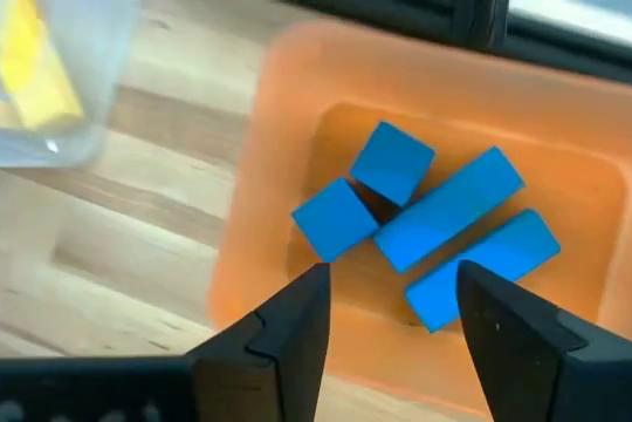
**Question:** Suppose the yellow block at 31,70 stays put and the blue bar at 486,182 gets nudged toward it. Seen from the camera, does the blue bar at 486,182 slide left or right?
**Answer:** left

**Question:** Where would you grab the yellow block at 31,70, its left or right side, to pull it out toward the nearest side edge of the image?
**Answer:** left

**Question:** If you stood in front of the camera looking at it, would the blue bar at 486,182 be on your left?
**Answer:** yes

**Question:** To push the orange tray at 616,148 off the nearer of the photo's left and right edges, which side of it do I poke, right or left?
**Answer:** left

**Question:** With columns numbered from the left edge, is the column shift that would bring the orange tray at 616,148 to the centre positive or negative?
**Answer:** negative

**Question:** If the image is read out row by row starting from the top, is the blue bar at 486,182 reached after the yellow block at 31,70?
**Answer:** yes

